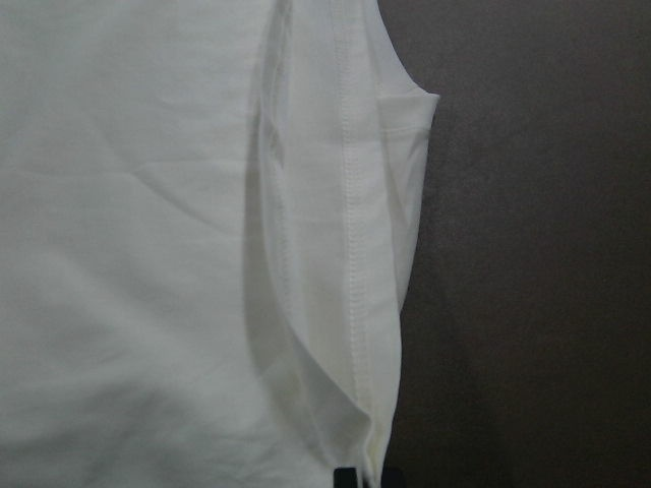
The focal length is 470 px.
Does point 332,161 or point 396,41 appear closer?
point 332,161

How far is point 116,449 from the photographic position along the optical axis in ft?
0.593

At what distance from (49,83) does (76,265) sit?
0.112 metres

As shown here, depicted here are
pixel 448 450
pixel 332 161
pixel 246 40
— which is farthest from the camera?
pixel 246 40

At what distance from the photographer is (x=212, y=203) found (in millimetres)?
225

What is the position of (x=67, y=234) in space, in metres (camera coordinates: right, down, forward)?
(-0.119, -0.004, 0.216)

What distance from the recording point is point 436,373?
194 mm

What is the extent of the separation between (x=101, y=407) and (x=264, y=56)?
7.64 inches

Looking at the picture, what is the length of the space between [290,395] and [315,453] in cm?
2.4

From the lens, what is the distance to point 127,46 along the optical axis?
0.267 m

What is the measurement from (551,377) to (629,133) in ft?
0.459

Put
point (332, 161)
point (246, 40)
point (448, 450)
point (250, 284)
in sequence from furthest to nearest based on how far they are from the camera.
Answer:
1. point (246, 40)
2. point (332, 161)
3. point (250, 284)
4. point (448, 450)

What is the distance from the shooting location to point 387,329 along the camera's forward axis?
0.649 ft

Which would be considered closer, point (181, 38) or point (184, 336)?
point (184, 336)

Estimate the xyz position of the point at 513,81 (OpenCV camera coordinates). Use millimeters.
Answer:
(103, -89, 259)

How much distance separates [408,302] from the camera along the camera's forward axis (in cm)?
20.7

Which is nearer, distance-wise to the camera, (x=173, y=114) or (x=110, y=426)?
(x=110, y=426)

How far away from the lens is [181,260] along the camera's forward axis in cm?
21.3

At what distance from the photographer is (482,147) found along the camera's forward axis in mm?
241

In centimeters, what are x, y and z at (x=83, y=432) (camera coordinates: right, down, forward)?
(-9.5, 7.4, 18.3)

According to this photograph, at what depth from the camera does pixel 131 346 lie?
0.196 meters

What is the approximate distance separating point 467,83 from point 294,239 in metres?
0.133

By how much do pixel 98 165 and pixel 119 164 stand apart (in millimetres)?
10
